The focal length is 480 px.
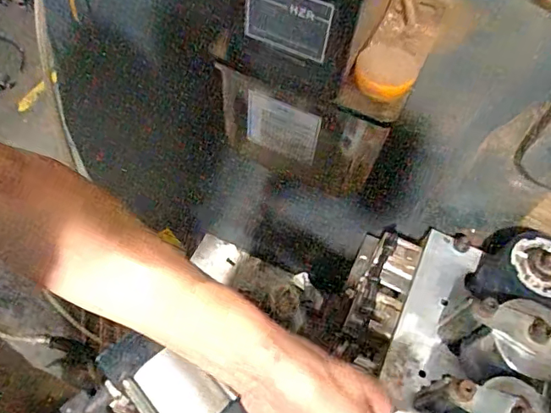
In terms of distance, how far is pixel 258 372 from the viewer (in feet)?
1.000

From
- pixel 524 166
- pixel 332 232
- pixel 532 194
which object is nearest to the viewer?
pixel 524 166

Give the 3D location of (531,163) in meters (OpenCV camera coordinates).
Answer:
(0.219, -0.037, 0.425)

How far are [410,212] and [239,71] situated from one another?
31.7cm

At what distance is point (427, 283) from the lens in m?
0.520

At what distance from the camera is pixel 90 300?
341 millimetres

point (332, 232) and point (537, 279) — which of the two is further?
point (332, 232)

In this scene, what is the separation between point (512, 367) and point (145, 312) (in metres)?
0.299

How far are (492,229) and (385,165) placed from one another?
0.448 feet

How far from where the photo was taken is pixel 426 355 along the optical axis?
468 mm

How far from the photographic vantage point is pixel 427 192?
0.549 m

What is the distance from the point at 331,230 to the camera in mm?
680

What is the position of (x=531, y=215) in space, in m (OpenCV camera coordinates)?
(0.261, 0.009, 0.504)

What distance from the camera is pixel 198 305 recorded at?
0.320m

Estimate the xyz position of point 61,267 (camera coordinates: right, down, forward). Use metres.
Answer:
(-0.152, 0.043, 0.337)

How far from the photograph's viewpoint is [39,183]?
334mm

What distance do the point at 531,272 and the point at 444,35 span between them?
22.5cm

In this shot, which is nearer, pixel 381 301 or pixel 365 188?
pixel 381 301

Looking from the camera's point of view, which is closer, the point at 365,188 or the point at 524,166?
the point at 524,166

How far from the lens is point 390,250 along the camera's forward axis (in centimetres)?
51.5

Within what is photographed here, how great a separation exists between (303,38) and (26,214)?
0.737ft

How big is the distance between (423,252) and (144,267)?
1.073 feet

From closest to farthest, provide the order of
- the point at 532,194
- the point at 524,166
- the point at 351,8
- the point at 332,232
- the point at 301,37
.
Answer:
the point at 351,8 < the point at 301,37 < the point at 524,166 < the point at 532,194 < the point at 332,232
